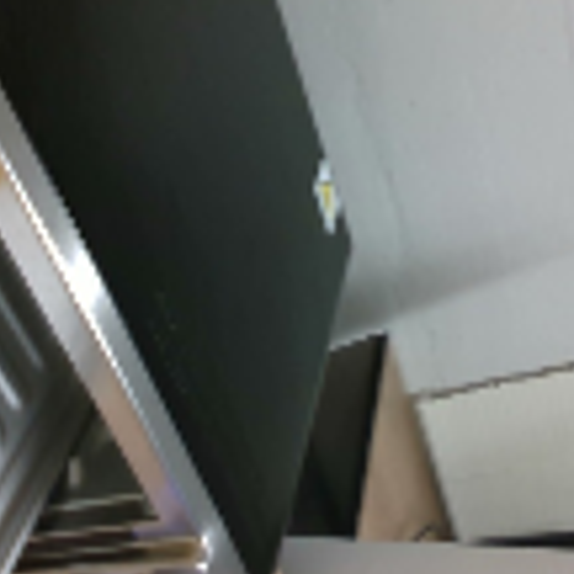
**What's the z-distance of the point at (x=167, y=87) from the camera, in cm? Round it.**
31 centimetres

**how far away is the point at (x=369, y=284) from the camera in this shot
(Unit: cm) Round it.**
111 centimetres

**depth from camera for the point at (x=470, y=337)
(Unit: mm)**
1109 millimetres

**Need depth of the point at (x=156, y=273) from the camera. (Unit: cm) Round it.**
29 centimetres

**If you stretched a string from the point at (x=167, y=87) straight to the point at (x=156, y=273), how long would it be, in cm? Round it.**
7 centimetres

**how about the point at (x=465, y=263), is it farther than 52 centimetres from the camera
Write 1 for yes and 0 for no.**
1

